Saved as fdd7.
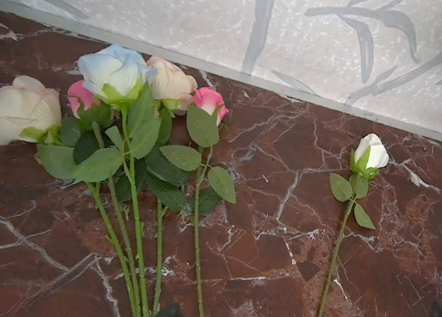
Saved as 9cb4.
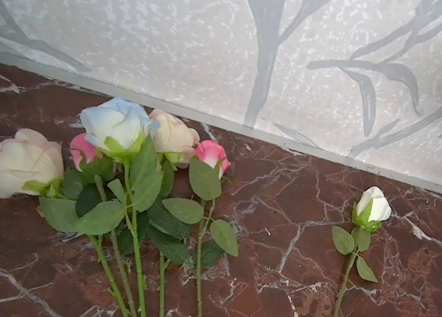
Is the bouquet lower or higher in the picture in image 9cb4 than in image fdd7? lower
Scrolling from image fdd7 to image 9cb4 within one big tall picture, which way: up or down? up
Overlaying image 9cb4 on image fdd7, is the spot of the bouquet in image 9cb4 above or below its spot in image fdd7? below
